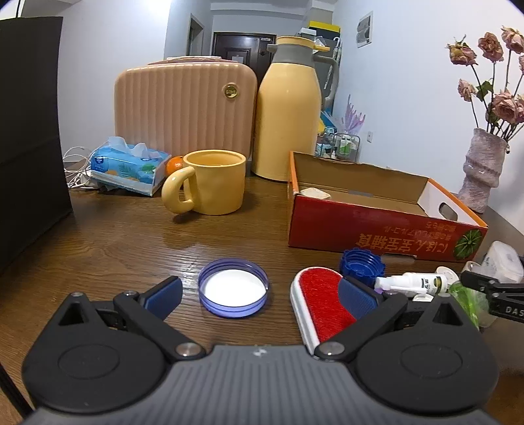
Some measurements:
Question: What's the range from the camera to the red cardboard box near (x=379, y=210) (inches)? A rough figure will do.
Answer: 10 in

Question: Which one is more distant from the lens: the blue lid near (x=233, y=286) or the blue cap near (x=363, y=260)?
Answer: the blue cap

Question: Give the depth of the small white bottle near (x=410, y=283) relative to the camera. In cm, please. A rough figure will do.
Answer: 22 cm

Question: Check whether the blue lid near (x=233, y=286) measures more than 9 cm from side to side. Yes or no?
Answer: no

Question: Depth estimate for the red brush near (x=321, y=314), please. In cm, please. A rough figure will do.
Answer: 18 cm

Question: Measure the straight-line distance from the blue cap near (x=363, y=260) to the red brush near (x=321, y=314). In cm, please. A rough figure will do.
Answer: 12 cm

